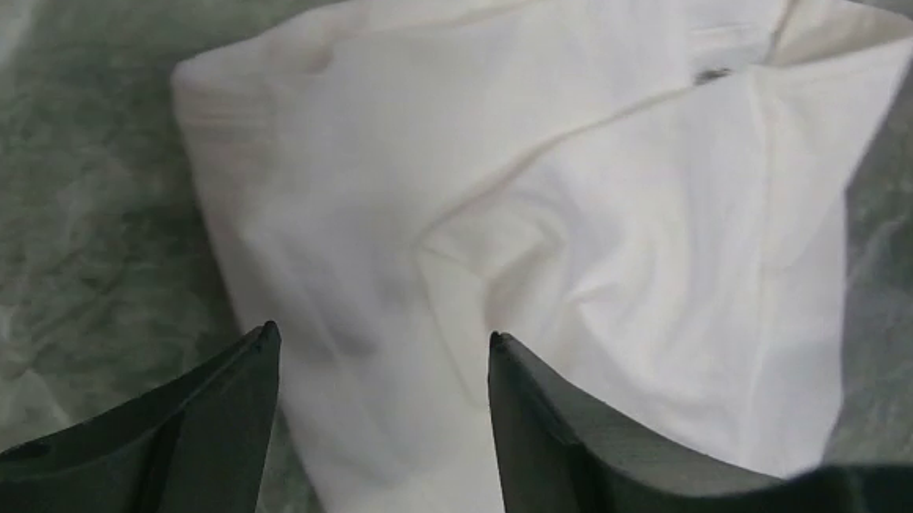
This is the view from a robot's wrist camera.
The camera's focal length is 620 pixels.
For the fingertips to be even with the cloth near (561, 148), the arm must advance 10 centimeters.
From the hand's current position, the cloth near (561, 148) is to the right.
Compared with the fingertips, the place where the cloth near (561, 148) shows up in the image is higher.
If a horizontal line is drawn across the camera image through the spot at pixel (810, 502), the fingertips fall above it.
